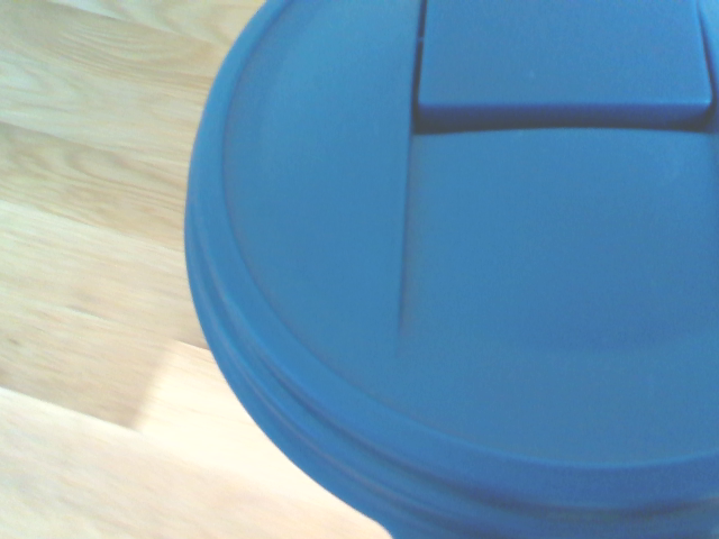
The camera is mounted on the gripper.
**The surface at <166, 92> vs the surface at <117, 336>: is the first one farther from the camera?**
yes

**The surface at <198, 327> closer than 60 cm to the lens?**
yes

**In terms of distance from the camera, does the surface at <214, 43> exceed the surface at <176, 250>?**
yes

